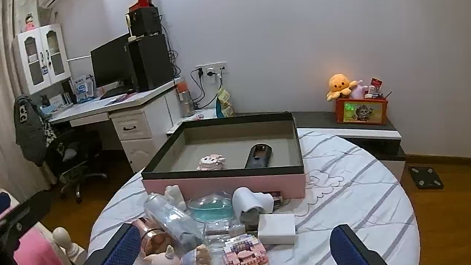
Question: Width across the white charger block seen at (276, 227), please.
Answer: 4.8 cm.

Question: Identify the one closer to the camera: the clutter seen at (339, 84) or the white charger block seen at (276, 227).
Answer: The white charger block.

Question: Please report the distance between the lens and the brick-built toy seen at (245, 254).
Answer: 25.4 cm.

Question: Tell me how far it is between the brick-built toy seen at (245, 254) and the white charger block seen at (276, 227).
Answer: 5.6 cm.

